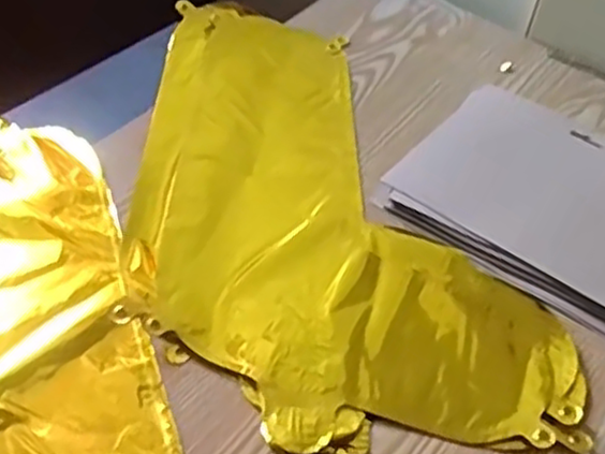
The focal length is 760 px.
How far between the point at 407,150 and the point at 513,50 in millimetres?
194

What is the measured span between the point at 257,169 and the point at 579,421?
0.284 meters

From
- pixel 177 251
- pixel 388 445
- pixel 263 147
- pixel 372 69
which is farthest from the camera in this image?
pixel 372 69

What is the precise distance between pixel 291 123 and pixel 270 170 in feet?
0.195

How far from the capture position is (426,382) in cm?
46.4

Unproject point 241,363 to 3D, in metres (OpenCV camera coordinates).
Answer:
(-0.037, 0.082, 0.459)

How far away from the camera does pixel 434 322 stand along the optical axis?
497 millimetres

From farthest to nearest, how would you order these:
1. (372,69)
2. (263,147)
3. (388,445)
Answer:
(372,69) → (263,147) → (388,445)

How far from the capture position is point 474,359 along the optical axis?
1.576ft

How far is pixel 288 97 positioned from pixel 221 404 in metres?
0.301

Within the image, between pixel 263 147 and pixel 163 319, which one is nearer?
pixel 163 319

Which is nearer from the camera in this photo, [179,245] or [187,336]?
[187,336]

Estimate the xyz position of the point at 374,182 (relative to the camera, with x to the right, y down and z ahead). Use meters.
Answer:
(0.055, -0.034, 0.586)

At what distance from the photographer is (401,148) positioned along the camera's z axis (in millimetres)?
619

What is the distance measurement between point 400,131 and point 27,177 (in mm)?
306

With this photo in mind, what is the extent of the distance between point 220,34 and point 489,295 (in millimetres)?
344

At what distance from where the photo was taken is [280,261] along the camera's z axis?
0.521 m

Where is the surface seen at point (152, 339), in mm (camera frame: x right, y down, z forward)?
(-92, 69, 461)

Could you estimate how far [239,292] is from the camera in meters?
0.496

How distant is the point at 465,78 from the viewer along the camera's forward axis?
698 mm

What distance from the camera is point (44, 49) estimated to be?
1.114 metres

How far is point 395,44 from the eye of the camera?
0.726 metres
